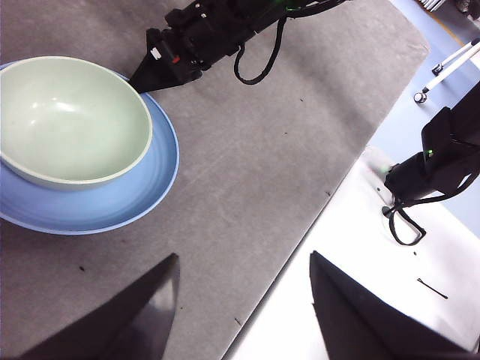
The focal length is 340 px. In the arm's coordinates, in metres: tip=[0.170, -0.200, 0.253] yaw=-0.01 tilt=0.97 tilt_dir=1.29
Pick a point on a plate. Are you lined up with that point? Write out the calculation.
Plate: pixel (98, 214)
Going straight down, the gripper lands at: (152, 341)
Gap right in the image ≈ -0.066 m
Gap up in the image ≈ 0.096 m
Image right, in the arm's axes = (cos(yaw), sin(yaw)) = (cos(-0.01), sin(-0.01)) = (1.000, -0.010)
Image up, in the arm's axes = (-sin(yaw), cos(yaw)) = (0.010, 1.000)
Move = gap right * image right + gap up * image up = -0.066 * (1.000, -0.010) + 0.096 * (0.010, 1.000) = (-0.065, 0.097) m
Goal = tip + move = (0.170, -0.200) + (-0.065, 0.097) = (0.105, -0.103) m
Distance to move = sqrt((-0.065)^2 + 0.097^2) = 0.117 m
Lined up (within 0.02 m)? 0.117 >= 0.02, so no
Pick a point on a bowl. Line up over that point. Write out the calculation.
Bowl: pixel (68, 121)
Going straight down, the gripper lands at: (152, 341)
Gap right in the image ≈ -0.112 m
Gap up in the image ≈ 0.185 m
Image right, in the arm's axes = (cos(yaw), sin(yaw)) = (cos(-0.01), sin(-0.01)) = (1.000, -0.010)
Image up, in the arm's axes = (-sin(yaw), cos(yaw)) = (0.010, 1.000)
Move = gap right * image right + gap up * image up = -0.112 * (1.000, -0.010) + 0.185 * (0.010, 1.000) = (-0.110, 0.186) m
Goal = tip + move = (0.170, -0.200) + (-0.110, 0.186) = (0.060, -0.014) m
Distance to move = sqrt((-0.110)^2 + 0.186^2) = 0.216 m
Lined up to begin with (within 0.02 m)? 0.216 >= 0.02, so no
